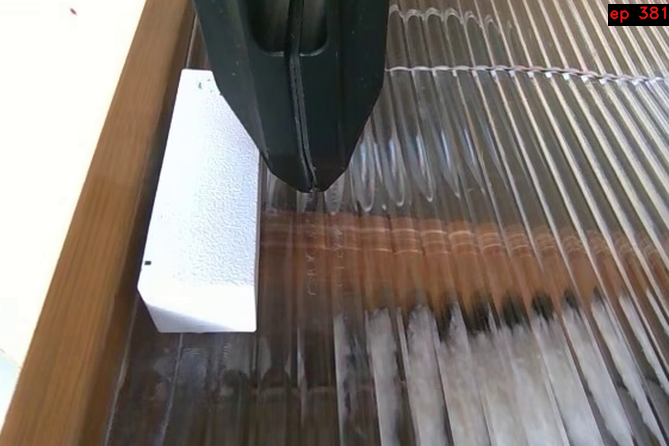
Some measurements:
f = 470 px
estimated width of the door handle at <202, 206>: 1.9 cm
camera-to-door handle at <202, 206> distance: 8.4 cm
